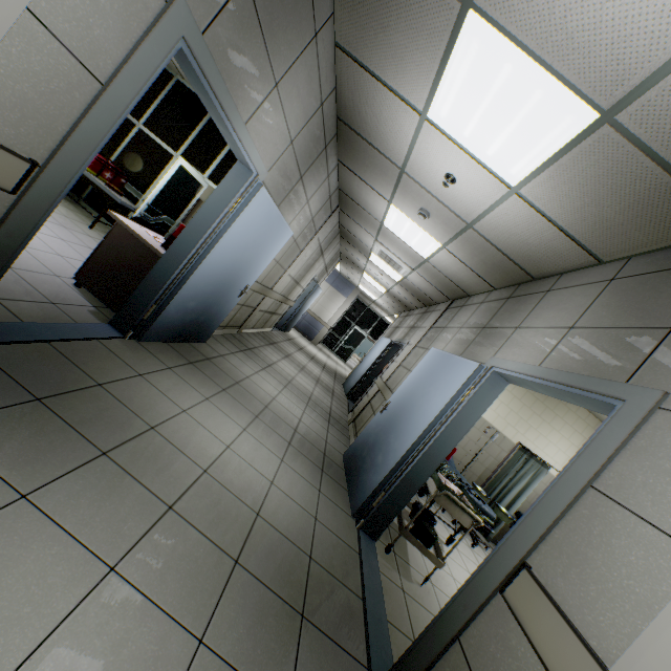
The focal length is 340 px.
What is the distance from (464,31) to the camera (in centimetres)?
201

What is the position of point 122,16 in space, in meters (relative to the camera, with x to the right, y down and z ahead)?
(-0.93, -1.39, 1.46)

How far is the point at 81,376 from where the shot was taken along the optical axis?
2398mm

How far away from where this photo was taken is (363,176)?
4742 millimetres

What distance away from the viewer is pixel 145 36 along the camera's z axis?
62.2 inches

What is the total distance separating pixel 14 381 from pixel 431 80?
3.41 m

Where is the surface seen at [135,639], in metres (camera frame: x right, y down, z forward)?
(-0.78, 1.19, 1.31)

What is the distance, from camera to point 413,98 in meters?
2.77

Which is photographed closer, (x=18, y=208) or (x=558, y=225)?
(x=18, y=208)

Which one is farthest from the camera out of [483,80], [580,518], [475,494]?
[475,494]

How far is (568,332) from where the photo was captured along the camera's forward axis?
2.62m

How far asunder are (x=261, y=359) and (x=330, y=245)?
400 centimetres

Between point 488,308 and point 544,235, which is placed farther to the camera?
point 488,308

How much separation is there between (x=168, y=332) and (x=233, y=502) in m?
2.17

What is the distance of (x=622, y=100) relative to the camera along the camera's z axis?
1.76 meters

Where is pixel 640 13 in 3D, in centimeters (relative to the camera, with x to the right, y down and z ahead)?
(129, -137, 143)

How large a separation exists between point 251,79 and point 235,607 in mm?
3263

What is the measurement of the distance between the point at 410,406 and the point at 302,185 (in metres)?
3.18

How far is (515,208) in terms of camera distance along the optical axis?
3051 mm

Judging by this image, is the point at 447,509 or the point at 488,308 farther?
the point at 488,308

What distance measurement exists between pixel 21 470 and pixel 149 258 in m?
2.48

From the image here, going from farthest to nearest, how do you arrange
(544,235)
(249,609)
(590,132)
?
1. (544,235)
2. (590,132)
3. (249,609)

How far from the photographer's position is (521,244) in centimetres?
347
